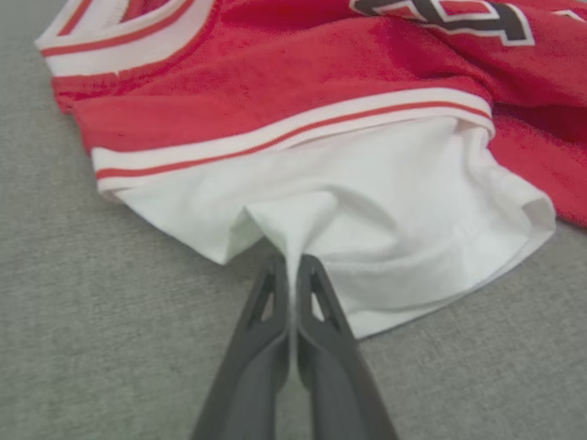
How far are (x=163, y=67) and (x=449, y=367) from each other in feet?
0.542

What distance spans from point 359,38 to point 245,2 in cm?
6.2

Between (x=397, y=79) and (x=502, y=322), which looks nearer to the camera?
(x=502, y=322)

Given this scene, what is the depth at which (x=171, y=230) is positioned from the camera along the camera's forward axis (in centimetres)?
13.5

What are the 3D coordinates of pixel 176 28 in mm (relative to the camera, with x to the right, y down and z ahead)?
(-53, -87, 191)

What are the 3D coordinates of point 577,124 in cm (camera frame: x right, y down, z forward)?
(12.1, -4.1, 17.3)

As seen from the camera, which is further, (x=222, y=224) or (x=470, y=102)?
(x=470, y=102)

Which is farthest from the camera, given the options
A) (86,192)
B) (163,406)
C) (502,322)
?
(86,192)

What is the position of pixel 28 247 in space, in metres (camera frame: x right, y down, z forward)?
(-0.089, 0.009, 0.139)

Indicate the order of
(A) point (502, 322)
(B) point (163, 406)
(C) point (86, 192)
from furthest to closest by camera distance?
(C) point (86, 192) > (A) point (502, 322) > (B) point (163, 406)

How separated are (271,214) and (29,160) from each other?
0.356 feet

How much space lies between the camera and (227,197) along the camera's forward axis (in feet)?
0.456

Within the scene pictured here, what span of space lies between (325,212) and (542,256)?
0.086 meters

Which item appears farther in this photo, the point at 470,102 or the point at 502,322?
the point at 470,102

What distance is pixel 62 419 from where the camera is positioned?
108 millimetres

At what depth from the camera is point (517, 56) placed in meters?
0.163

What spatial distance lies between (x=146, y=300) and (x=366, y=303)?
0.069 m

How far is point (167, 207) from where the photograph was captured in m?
0.138

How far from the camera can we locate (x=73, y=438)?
0.345ft

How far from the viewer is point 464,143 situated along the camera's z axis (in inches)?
6.24

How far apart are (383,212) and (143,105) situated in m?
0.102

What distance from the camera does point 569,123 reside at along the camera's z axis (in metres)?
0.174

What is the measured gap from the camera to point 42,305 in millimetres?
127
